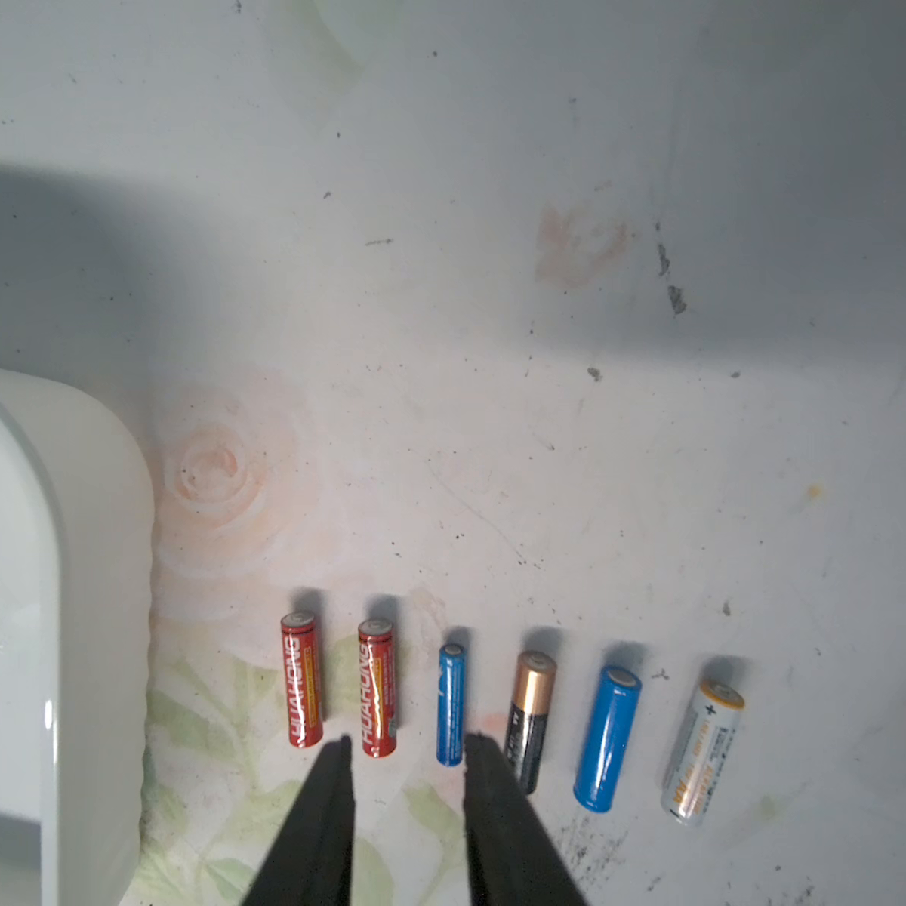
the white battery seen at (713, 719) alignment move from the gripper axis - Right by 11.1 centimetres / down by 6.4 centimetres.
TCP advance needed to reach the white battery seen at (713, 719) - 5.9 centimetres.
